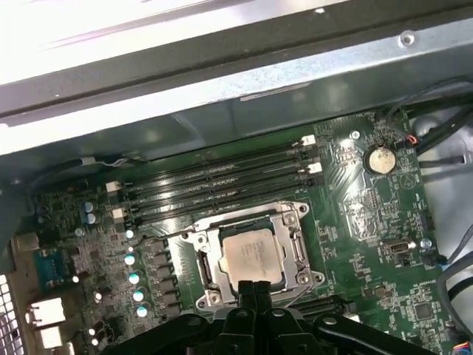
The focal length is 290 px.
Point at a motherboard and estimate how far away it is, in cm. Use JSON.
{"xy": [314, 210], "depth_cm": 22.8}
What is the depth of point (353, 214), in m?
0.227
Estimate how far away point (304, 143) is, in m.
0.212
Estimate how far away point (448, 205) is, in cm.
24.0
